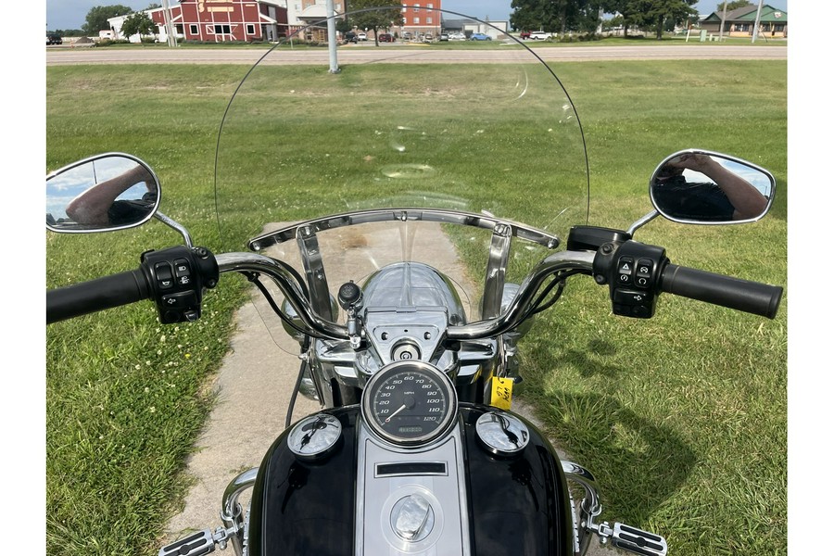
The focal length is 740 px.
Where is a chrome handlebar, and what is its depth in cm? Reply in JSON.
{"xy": [453, 332], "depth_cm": 99.7}
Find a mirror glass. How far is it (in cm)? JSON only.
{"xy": [711, 189], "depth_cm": 106.5}
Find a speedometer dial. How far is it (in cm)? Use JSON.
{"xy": [410, 403], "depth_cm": 87.7}
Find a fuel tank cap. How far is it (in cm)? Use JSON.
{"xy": [314, 436], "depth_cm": 86.9}
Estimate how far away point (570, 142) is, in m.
1.17
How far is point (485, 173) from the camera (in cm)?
120.2
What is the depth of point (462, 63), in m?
1.17
